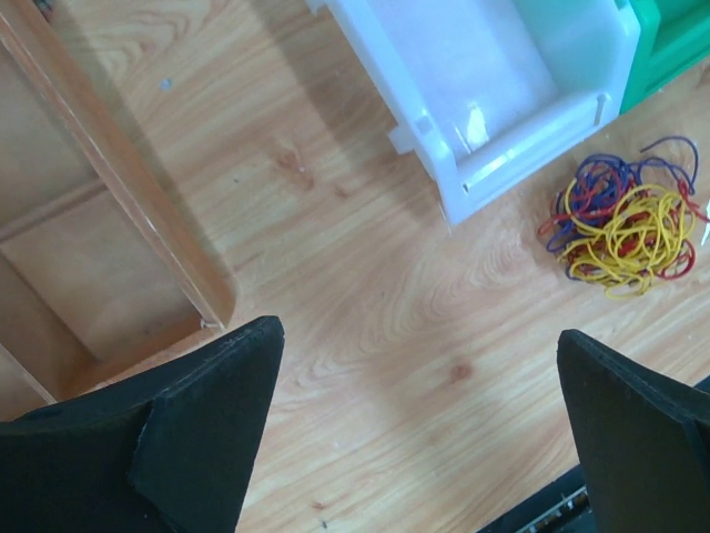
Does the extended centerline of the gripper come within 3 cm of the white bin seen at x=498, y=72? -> No.
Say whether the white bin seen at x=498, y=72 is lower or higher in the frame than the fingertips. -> Higher.
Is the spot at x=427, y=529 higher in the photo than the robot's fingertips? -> No.
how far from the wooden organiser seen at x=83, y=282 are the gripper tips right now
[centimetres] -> Approximately 21.6 cm.
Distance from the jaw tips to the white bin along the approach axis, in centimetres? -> Approximately 20.2 cm.
